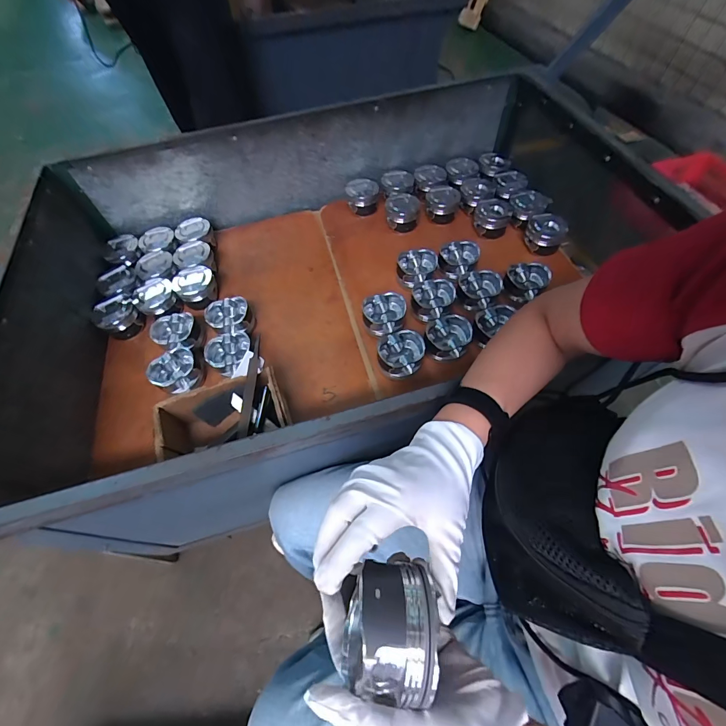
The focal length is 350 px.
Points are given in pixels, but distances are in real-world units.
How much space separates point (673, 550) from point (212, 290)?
0.81 m

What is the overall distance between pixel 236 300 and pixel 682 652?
2.401 ft

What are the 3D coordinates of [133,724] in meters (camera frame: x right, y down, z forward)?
(-0.493, 0.778, 0.754)

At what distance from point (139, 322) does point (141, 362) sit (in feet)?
0.31

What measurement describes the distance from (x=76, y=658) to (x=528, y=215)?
149.0cm

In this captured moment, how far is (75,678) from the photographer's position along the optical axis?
81.0cm

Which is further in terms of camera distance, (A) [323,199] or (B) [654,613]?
(A) [323,199]

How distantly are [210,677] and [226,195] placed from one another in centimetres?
112.6

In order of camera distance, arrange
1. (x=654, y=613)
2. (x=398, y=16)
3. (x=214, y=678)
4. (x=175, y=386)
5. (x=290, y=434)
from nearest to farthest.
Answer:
(x=654, y=613), (x=290, y=434), (x=175, y=386), (x=214, y=678), (x=398, y=16)

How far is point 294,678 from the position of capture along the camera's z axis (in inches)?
17.87

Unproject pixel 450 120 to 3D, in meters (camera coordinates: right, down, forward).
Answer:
(0.214, -0.593, 0.857)

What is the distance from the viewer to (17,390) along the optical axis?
0.51 m

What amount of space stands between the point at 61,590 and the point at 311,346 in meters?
0.97

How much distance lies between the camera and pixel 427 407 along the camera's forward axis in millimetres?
411

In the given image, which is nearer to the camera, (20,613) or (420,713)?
(420,713)

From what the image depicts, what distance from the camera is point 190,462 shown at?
1.247ft

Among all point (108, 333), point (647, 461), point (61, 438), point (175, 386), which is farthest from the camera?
point (108, 333)

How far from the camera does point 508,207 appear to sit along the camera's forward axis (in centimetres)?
82.5

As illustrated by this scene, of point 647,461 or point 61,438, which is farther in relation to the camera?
point 61,438

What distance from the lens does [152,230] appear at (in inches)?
32.85

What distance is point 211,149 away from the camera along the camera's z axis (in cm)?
75.7

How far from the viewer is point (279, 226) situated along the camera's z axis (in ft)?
2.79

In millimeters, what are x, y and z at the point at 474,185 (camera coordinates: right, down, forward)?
(276, -441, 868)
